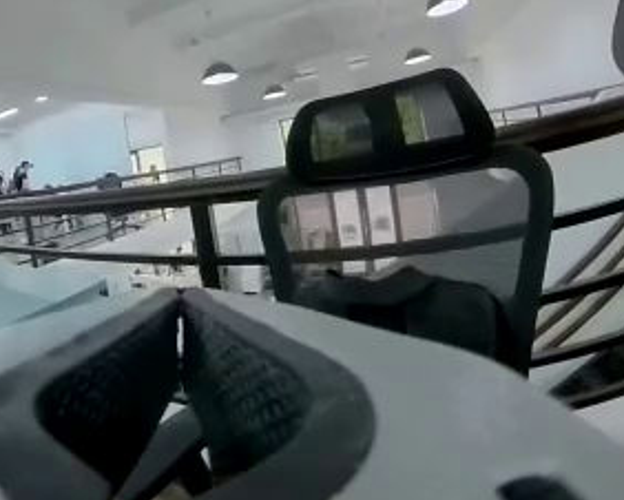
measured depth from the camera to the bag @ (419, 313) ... 0.34 meters
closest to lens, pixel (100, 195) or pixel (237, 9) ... pixel (100, 195)
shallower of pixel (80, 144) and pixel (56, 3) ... pixel (56, 3)
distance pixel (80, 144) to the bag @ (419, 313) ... 5.96 meters
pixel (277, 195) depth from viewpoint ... 0.67 meters
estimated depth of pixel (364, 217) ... 0.66 meters
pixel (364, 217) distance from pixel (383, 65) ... 5.56 meters
